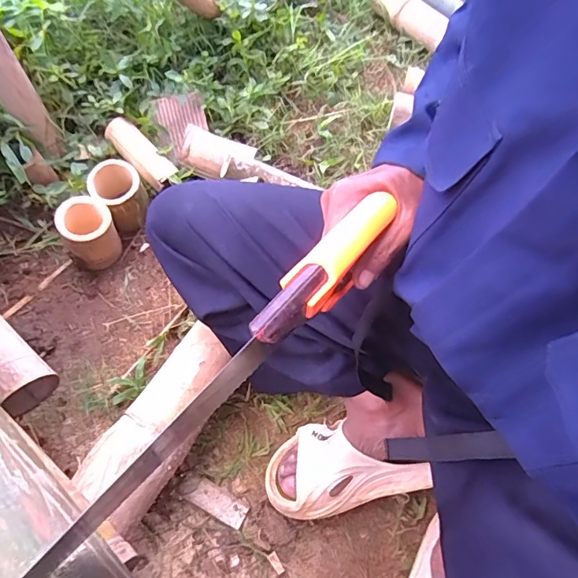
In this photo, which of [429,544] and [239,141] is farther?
[239,141]

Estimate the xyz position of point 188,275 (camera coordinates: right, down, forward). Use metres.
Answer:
(-0.115, -0.016, 0.531)

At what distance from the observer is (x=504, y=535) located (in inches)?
14.40

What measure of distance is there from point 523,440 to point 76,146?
79.2cm

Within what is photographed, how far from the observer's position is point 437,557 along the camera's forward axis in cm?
55.3

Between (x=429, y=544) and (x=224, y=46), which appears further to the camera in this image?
(x=224, y=46)

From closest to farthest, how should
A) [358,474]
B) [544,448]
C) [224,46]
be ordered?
[544,448], [358,474], [224,46]

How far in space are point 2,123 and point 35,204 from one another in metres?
0.137

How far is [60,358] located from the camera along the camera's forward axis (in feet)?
2.317

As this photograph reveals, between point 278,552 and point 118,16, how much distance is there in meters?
0.917

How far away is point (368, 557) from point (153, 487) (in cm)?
29.5

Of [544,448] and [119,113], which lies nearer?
[544,448]

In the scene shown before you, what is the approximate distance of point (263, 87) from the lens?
886 millimetres

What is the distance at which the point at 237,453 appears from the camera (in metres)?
0.653

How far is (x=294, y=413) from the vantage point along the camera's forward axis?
2.252 ft

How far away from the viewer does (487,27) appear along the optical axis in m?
0.254

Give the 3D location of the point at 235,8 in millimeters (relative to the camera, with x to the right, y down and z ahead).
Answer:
(-99, -522, 862)

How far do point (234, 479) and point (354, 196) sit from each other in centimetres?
45.2

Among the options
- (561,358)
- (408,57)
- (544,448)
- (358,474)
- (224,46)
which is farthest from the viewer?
(408,57)

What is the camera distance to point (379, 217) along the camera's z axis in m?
0.347

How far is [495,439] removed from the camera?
38.4cm

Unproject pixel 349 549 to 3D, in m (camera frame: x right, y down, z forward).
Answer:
(0.079, 0.340, 0.606)

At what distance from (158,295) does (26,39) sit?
1.498 feet
